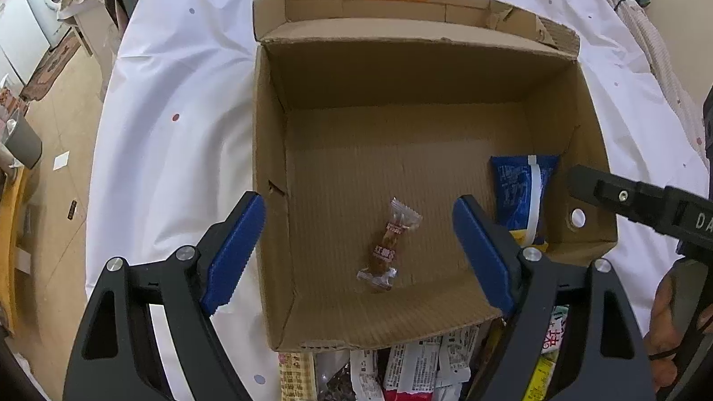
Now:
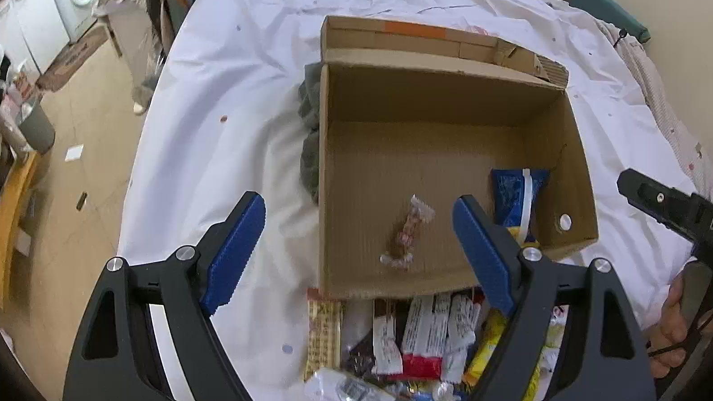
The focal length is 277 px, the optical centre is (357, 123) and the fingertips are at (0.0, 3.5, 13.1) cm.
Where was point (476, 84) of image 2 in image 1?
[466, 54]
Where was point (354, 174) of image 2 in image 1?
[320, 174]
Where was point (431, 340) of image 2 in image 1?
[419, 375]
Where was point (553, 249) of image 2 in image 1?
[565, 254]
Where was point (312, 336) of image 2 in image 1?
[283, 368]
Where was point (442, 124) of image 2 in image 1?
[427, 104]
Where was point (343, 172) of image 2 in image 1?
[305, 173]
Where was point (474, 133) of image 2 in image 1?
[467, 113]
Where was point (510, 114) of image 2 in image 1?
[511, 89]
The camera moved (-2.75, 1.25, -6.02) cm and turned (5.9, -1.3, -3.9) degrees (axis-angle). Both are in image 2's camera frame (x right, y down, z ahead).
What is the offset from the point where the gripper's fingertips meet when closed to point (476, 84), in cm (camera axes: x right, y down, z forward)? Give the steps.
In image 1: (466, 54)
Lens distortion: small
Without the rotation = (466, 54) rotated by (-5.9, 1.3, 3.9) degrees = (475, 91)
Shift in y = 91 - 84 = 7 px, too small to triangulate
Depth ≈ 25.5 cm
Right of the camera ≈ 11.8 cm
Down from the camera ≈ -3.8 cm
Offset = (right, down, depth) - fingertips = (11.8, -3.8, 25.5) - (0.0, 3.5, 13.1) = (11.8, -7.3, 12.4) cm
Between the fingers? no
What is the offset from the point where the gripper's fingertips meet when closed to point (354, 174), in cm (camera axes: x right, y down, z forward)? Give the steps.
In image 1: (320, 174)
Lens distortion: small
Without the rotation = (320, 174) rotated by (-5.9, 1.3, 3.9) degrees = (321, 201)
Shift in x = 321 - 354 = -33 px
Pixels from centre = 321 - 357 = -36 px
Depth = (focal length × move right - pixels from centre × move ahead) / shift = (277 × (-2.75) - (-36) × (-6.02)) / (-33) = (-761.75 - 216.72) / (-33) = -978.47 / (-33) = 29.7 cm
Right of the camera = (x - centre x) × depth / focal length = (354 - 357) × 29.7 / 277 = -0.3 cm
Down from the camera = (y - centre y) × depth / focal length = (174 - 123) × 29.7 / 277 = 5.5 cm
Offset = (right, down, depth) - fingertips = (-0.3, 5.5, 29.7) - (0.0, 3.5, 13.1) = (-0.3, 2.0, 16.6) cm
Between the fingers? no
